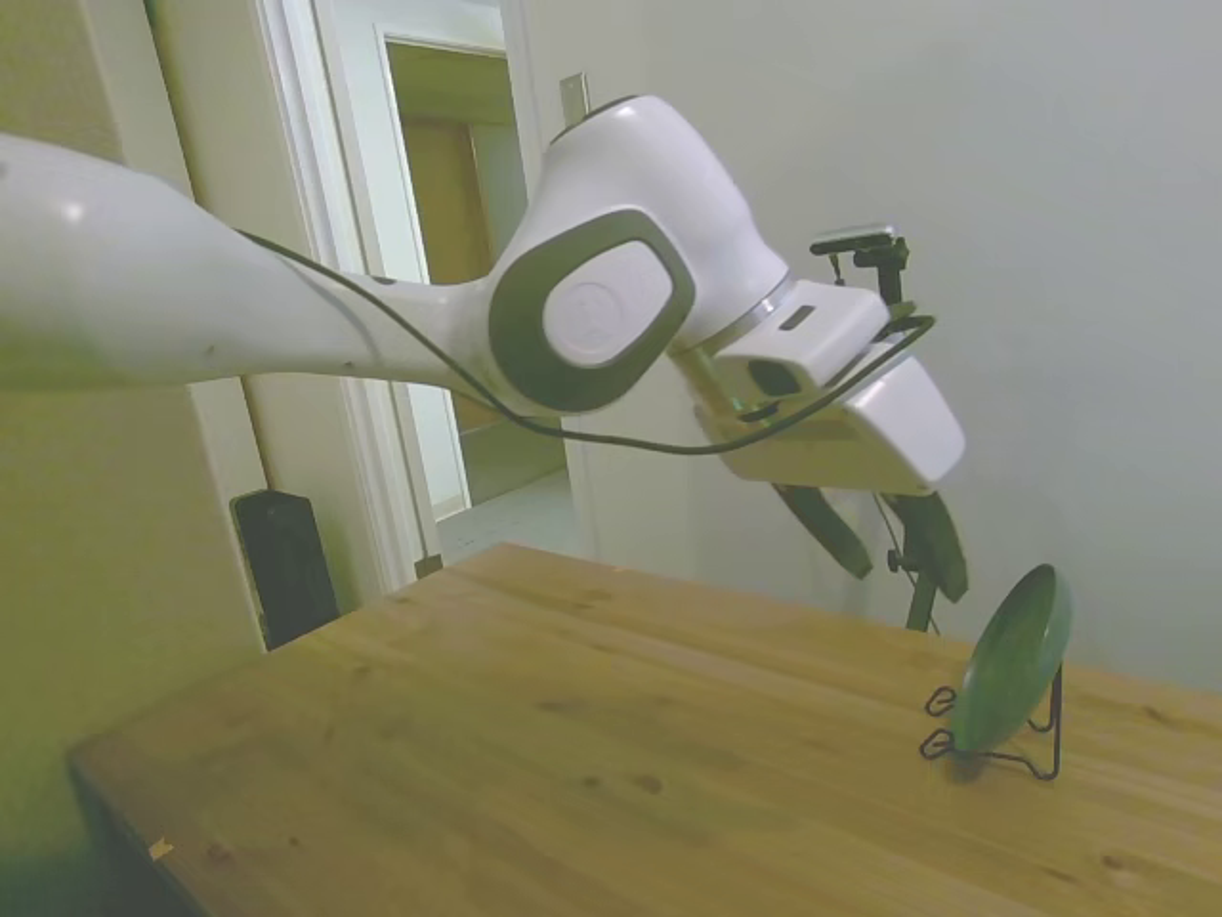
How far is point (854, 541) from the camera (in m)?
0.538
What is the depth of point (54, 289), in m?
0.297
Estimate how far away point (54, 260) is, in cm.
29.5
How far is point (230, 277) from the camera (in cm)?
36.9
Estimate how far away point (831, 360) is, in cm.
37.5
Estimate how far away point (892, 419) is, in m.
0.376
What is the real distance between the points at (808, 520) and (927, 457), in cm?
16.1
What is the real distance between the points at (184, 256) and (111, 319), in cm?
4.3
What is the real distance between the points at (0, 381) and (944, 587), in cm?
49.1
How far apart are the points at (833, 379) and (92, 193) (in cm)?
33.9
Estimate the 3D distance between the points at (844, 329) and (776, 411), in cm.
7.5
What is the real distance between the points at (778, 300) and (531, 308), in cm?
14.0
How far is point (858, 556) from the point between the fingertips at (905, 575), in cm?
4.1
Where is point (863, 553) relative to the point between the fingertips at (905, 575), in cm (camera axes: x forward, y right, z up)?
3.6, -1.6, 1.1
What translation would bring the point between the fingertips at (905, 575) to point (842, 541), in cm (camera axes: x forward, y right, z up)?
2.9, -3.3, 2.0
